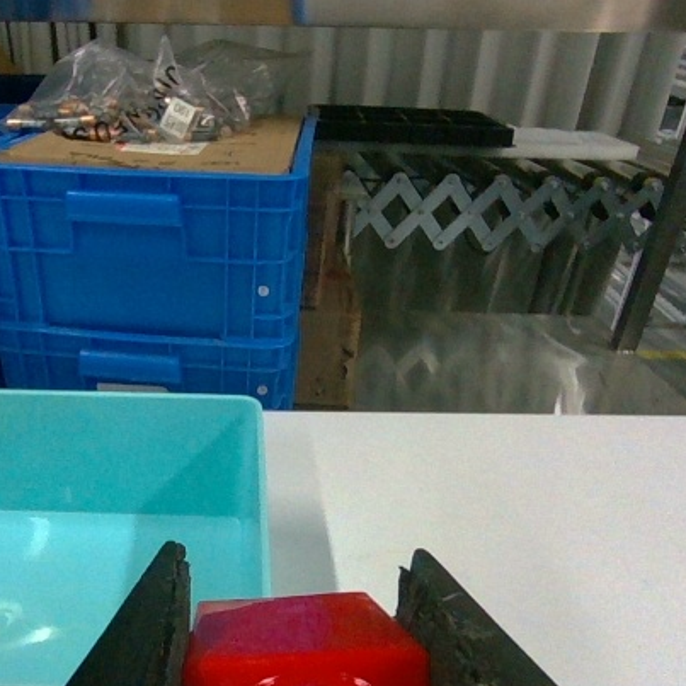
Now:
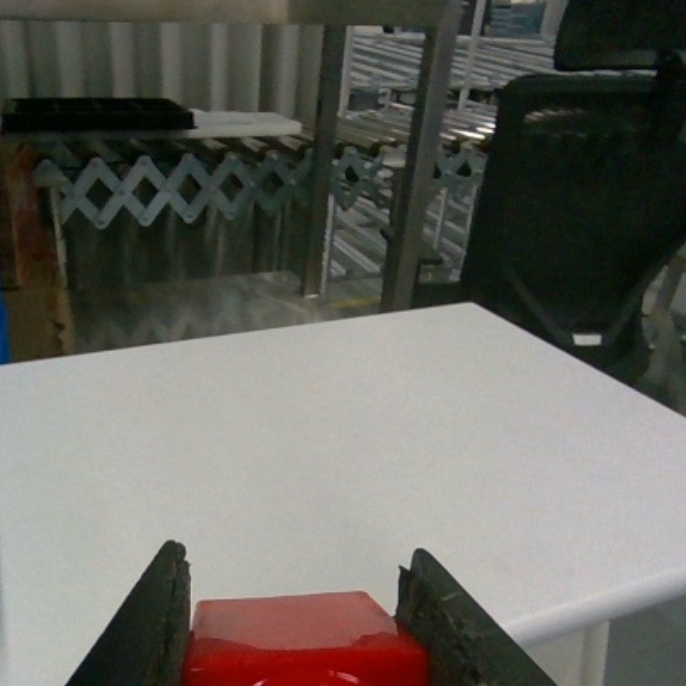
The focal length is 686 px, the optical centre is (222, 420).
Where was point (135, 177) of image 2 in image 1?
[438, 196]
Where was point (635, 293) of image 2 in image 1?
out of view
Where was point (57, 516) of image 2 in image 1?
hidden
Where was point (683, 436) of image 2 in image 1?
out of view
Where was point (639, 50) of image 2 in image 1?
out of view
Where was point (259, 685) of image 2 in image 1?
moved
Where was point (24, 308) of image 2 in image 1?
[315, 331]
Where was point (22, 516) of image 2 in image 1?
hidden
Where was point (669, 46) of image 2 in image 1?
out of view
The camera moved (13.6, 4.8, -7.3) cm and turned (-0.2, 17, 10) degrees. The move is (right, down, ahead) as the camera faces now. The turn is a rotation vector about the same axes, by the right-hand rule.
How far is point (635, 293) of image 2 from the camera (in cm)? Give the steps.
Same point in image 1: out of view, so can't triangulate
Estimated depth: about 132.0 cm
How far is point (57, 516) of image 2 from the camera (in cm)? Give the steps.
Same point in image 1: hidden, so can't triangulate
Estimated depth: about 51.2 cm
